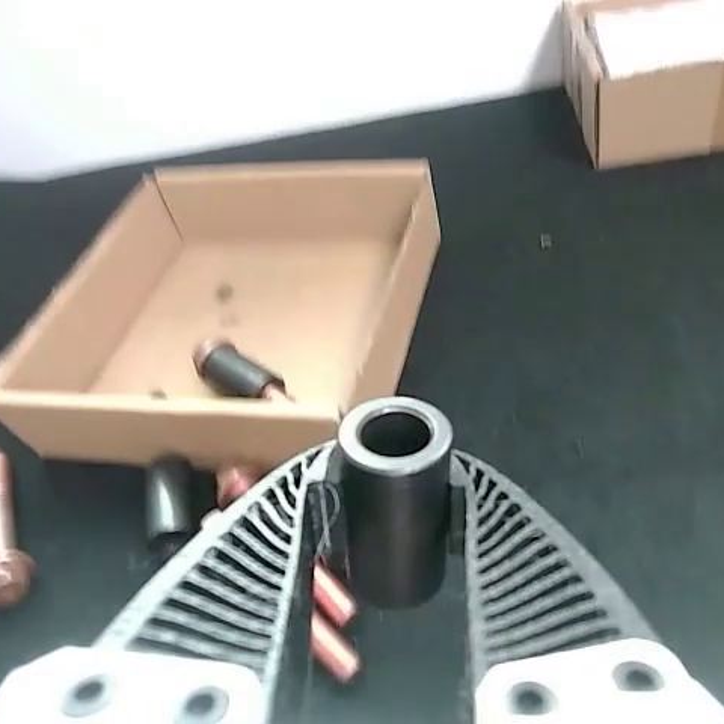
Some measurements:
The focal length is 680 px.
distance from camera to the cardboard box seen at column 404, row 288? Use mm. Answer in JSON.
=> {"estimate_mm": 298}
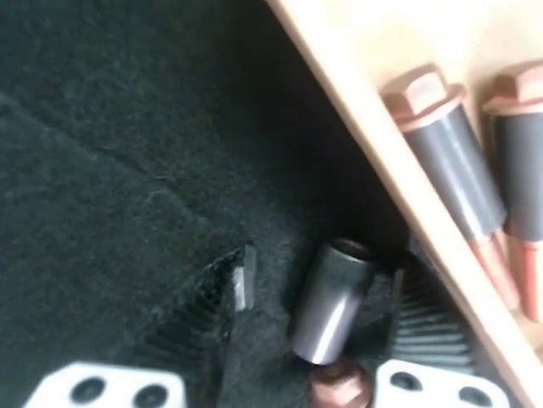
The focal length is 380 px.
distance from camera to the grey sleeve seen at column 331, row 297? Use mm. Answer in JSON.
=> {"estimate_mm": 110}
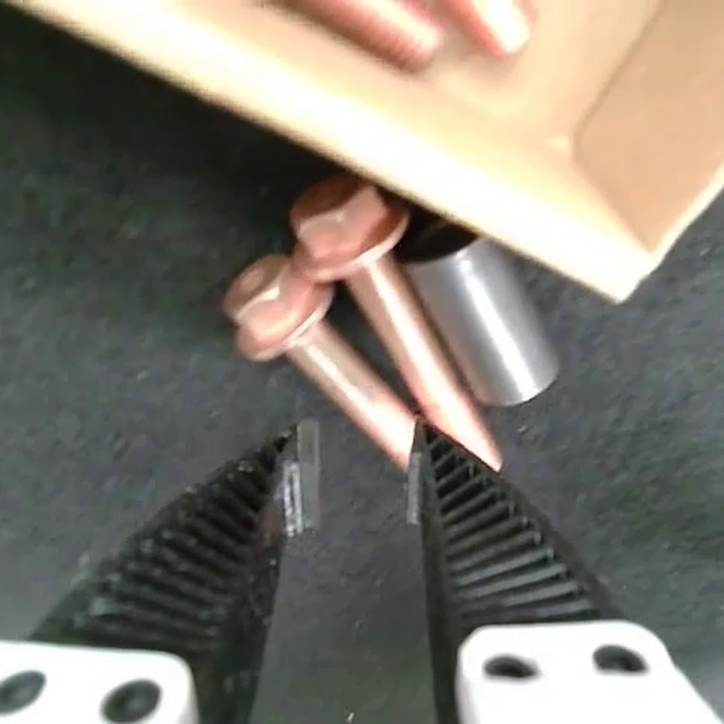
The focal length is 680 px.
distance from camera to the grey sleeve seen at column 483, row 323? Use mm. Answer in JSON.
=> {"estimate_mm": 113}
